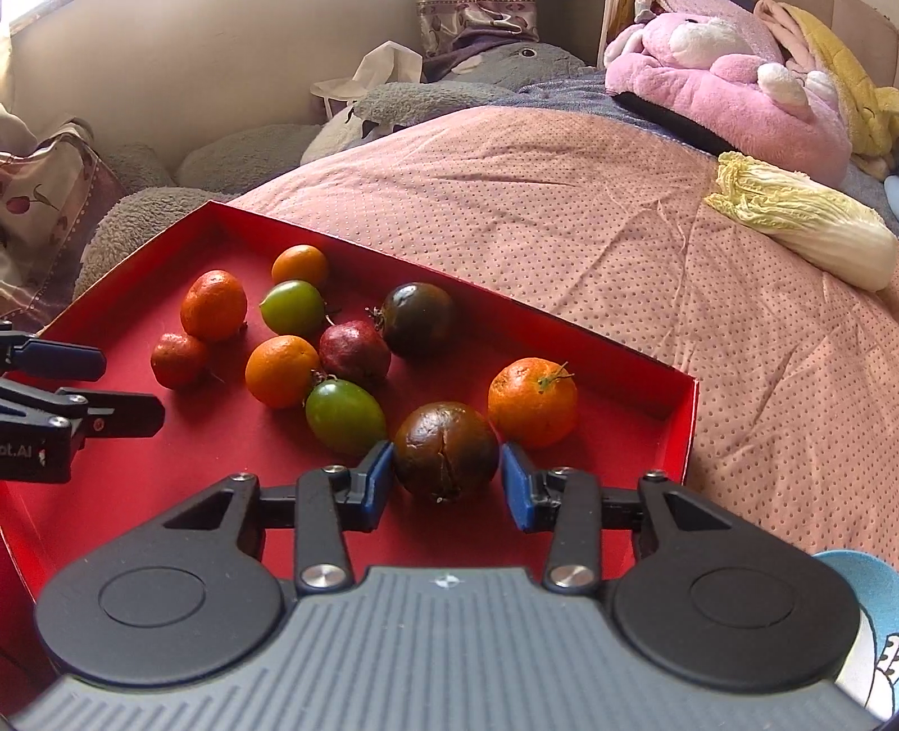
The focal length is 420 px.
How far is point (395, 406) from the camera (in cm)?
18.9
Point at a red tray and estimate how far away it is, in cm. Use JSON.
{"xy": [638, 404], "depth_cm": 18.5}
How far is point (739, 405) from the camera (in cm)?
18.5
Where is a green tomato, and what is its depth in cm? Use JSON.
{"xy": [344, 417], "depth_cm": 15.9}
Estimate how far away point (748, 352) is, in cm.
21.1
